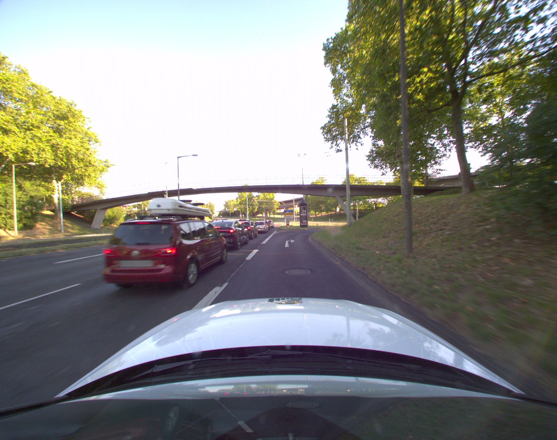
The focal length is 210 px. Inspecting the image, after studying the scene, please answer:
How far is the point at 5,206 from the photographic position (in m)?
29.2

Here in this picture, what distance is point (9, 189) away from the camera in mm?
29400

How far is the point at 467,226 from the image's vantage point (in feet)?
22.2

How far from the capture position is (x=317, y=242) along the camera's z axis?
12.4 metres

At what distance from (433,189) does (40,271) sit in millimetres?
31762

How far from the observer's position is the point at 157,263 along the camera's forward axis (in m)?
4.34

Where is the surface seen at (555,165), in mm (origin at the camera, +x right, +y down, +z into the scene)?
(5665, -1078, 4317)

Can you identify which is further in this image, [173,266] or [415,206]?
[415,206]

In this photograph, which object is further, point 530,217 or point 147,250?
point 530,217

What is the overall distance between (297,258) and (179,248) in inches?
171

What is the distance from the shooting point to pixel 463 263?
464 cm

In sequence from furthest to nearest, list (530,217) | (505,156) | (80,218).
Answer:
1. (80,218)
2. (530,217)
3. (505,156)

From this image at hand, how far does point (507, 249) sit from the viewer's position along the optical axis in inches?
188

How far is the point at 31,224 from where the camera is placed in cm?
3167

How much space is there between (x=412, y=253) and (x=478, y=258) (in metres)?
1.72

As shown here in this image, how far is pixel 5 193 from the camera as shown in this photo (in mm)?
28811

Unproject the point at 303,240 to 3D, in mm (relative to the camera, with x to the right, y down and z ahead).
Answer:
(1522, 1576, 15221)

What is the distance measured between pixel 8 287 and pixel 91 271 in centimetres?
160

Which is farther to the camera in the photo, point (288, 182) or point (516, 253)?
point (288, 182)

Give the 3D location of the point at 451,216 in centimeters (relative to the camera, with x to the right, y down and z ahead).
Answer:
(667, -8, 821)

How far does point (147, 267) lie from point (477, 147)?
8.00 metres

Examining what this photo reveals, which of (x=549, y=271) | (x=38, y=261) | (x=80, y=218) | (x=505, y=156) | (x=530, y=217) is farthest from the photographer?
(x=80, y=218)

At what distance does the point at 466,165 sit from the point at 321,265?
444 centimetres
